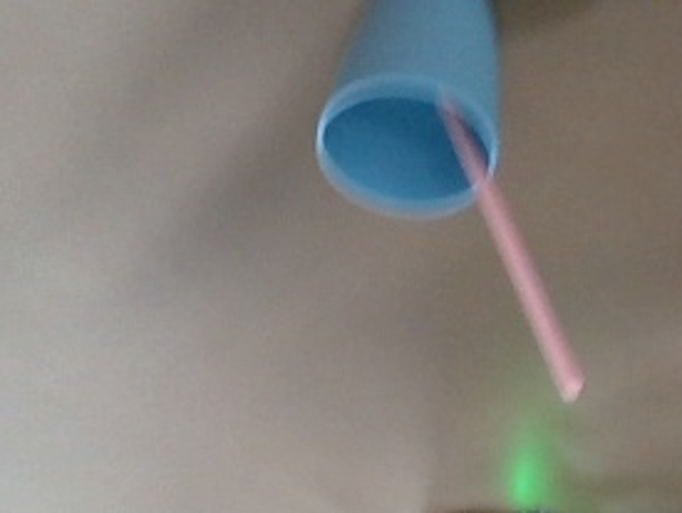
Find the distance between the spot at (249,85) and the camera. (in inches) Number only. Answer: 21.9
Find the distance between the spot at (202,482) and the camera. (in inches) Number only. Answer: 40.6
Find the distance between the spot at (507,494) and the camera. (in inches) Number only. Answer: 36.9
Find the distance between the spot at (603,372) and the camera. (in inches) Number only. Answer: 28.7
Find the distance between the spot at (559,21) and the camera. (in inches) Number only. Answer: 18.8
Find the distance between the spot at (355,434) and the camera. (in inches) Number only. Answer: 34.9
